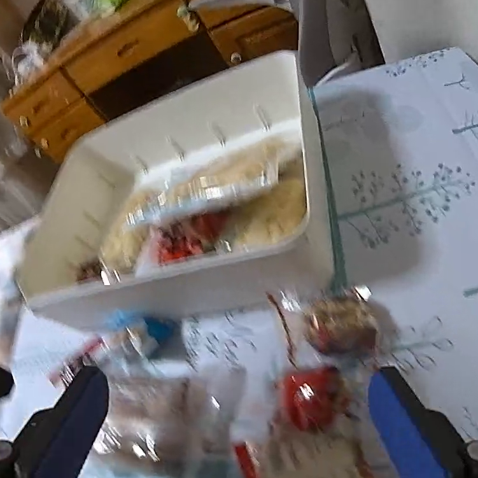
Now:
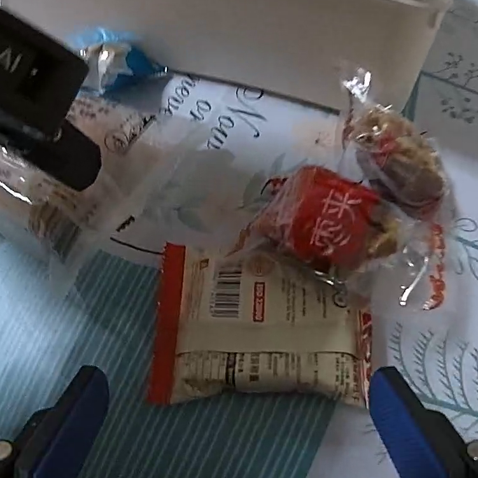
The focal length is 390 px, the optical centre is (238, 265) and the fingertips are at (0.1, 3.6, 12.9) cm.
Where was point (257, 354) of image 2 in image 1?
out of view
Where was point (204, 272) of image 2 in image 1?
[261, 453]
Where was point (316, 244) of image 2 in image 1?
[305, 423]
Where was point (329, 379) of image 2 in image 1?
out of view
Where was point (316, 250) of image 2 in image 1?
[307, 426]
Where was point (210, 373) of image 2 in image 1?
out of view
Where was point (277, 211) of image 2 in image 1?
[281, 409]
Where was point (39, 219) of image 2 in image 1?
[159, 466]
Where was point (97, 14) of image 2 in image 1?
[110, 307]
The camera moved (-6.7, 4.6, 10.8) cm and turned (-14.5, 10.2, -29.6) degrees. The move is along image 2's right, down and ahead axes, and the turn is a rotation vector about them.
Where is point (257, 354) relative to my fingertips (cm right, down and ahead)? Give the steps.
Match in image 1: out of view, so can't triangulate
Estimated depth ≈ 14.9 cm
Right of the camera = (x - centre x) · depth / focal length = (257 - 238) · 14.9 / 390 = 0.7 cm
Down from the camera = (y - centre y) · depth / focal length = (354 - 265) · 14.9 / 390 = 3.4 cm
From the fingertips = (right, down, depth) - fingertips = (0.7, 3.4, 14.9) - (0.1, 3.6, 12.9) = (0.6, -0.2, 2.0) cm
Between the fingers? no
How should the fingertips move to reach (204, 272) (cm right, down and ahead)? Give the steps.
Match in image 1: (261, 453)
Lens distortion: too large to triangulate
Estimated depth ≈ 16.9 cm
Right of the camera = (x - centre x) · depth / focal length = (204 - 238) · 16.9 / 390 = -1.5 cm
Down from the camera = (y - centre y) · depth / focal length = (272 - 265) · 16.9 / 390 = 0.3 cm
From the fingertips = (right, down, depth) - fingertips = (-1.5, 0.3, 16.9) - (0.1, 3.6, 12.9) = (-1.6, -3.3, 4.0) cm
Between the fingers? no
